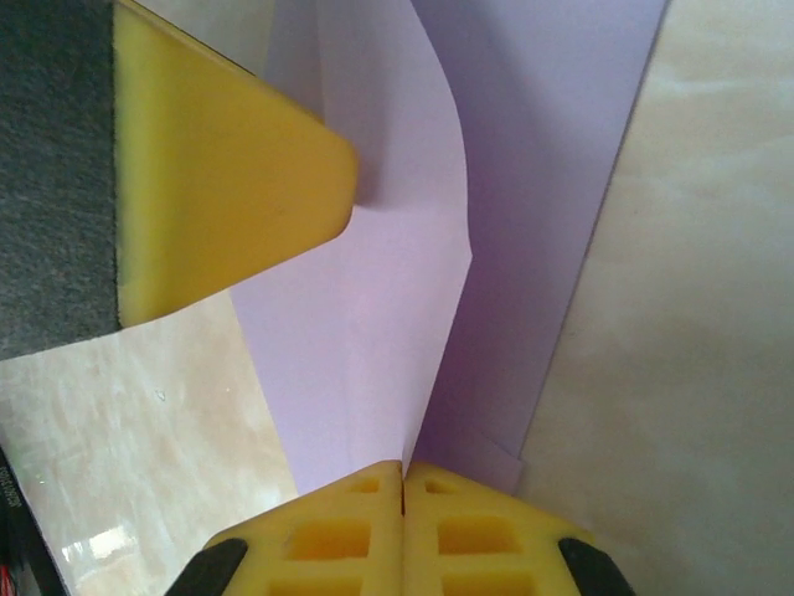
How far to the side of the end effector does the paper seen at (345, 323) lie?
left 1.3 cm

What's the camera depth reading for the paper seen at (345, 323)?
11.8 cm

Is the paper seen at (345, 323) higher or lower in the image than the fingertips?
higher

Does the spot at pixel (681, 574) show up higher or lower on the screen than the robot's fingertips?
lower

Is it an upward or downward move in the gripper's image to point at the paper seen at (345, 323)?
up

